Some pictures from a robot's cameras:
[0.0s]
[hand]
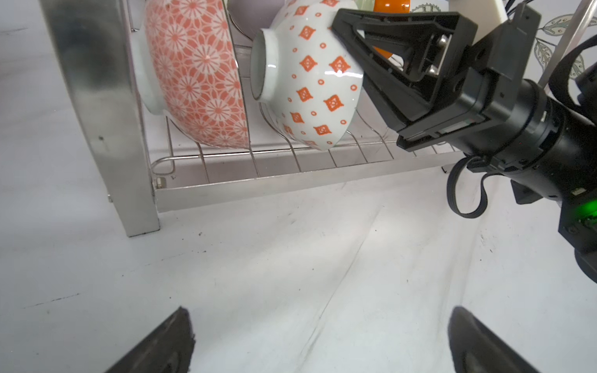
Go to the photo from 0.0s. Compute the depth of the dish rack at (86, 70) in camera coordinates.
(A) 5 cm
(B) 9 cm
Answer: (B) 9 cm
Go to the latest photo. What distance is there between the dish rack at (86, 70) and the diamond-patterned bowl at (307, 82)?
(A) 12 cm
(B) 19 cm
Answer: (A) 12 cm
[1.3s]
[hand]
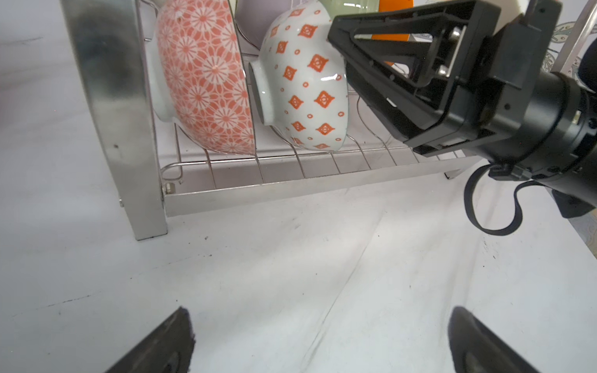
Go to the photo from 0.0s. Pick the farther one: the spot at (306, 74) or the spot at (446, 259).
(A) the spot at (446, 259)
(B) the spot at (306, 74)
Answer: (A) the spot at (446, 259)
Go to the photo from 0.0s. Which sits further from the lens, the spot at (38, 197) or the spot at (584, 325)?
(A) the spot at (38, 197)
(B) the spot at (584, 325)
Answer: (B) the spot at (584, 325)
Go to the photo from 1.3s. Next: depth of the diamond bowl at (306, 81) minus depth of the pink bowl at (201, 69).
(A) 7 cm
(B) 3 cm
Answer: (B) 3 cm
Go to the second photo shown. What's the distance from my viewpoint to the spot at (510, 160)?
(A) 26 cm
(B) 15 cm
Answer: (B) 15 cm
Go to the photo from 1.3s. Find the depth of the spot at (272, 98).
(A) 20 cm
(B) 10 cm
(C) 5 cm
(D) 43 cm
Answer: (A) 20 cm
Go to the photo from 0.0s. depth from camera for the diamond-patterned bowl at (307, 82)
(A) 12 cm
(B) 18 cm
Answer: (B) 18 cm
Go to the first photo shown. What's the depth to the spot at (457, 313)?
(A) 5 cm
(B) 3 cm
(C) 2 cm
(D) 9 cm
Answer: (D) 9 cm
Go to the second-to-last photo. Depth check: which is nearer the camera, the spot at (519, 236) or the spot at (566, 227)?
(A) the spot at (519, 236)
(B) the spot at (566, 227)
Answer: (B) the spot at (566, 227)
